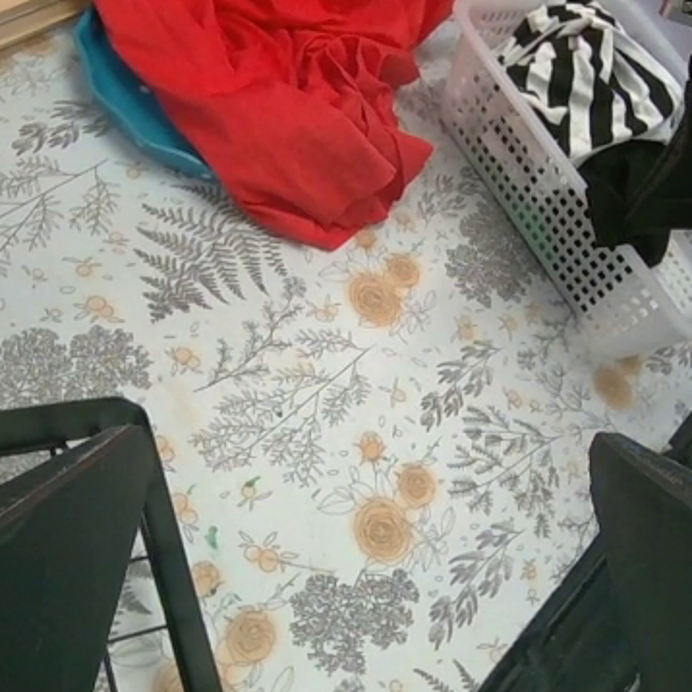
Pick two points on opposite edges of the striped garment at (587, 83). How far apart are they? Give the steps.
True size: about 14.9 cm
Opposite edges: (524, 20), (644, 140)
Apparent size = sqrt((644 - 524)^2 + (140 - 20)^2) = 170 px
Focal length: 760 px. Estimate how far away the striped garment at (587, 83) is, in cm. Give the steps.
Distance from the camera = focal length * true size / apparent size = 760 * 14.9 / 170 = 66.6 cm
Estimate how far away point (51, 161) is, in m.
0.489
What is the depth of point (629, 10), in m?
0.731
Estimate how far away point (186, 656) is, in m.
0.345
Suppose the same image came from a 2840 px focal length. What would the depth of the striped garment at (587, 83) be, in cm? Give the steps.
Distance from the camera = focal length * true size / apparent size = 2840 * 14.9 / 170 = 248.9 cm
